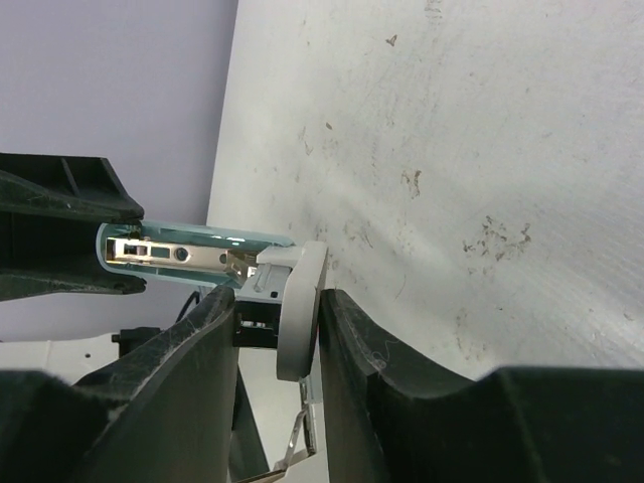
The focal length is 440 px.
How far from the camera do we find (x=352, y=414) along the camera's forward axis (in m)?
0.089

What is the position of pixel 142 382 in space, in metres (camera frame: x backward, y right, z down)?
(-0.065, -0.028, 0.022)

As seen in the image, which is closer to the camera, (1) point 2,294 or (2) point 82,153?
(1) point 2,294

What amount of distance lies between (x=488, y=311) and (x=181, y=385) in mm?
168

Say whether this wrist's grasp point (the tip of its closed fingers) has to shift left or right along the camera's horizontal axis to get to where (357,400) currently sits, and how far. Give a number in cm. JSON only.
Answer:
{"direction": "right", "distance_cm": 2.1}

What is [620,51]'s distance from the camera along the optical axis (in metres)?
0.157

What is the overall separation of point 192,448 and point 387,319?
20.9 cm

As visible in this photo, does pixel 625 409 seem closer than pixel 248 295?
Yes

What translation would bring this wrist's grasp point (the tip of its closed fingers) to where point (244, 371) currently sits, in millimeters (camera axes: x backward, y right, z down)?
(-400, -85, 147)

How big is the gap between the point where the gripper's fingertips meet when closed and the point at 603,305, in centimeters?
11.4

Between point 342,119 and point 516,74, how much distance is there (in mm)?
159

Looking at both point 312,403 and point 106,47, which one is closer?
point 312,403

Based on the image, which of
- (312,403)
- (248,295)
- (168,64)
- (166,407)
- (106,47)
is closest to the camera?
(166,407)

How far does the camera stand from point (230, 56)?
0.668 m

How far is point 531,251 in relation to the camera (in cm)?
18.6

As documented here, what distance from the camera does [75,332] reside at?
849 millimetres

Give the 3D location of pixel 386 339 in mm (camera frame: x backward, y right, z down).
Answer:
(-96, 14, 21)

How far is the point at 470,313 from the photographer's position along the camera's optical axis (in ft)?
0.706

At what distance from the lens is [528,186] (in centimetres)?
18.9

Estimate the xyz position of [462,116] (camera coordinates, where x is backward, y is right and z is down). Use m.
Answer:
(-0.224, 0.070, -0.063)

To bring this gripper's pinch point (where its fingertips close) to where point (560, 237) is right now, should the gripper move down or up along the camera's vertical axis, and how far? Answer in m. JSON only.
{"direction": "up", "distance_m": 0.019}

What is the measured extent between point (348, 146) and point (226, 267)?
16.3 centimetres

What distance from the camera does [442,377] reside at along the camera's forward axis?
74 mm

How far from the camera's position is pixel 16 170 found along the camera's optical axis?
0.735ft

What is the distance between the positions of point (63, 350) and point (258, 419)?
0.853 feet

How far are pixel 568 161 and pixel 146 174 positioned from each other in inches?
27.90

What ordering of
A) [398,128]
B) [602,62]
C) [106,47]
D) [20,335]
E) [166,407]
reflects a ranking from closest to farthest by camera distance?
[166,407], [602,62], [398,128], [106,47], [20,335]
